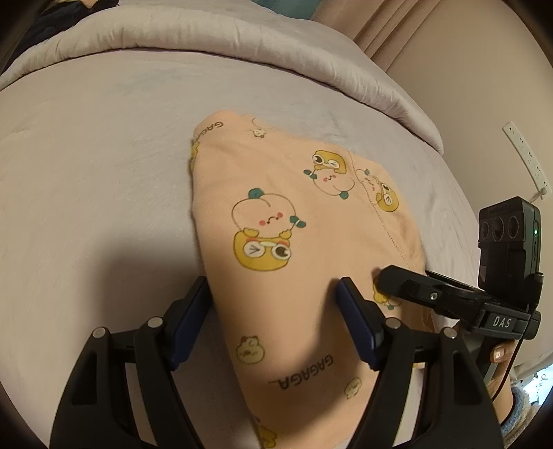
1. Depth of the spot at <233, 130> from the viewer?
13.3 cm
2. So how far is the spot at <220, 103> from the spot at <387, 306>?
23.6 cm
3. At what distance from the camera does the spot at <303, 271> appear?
10.6 cm
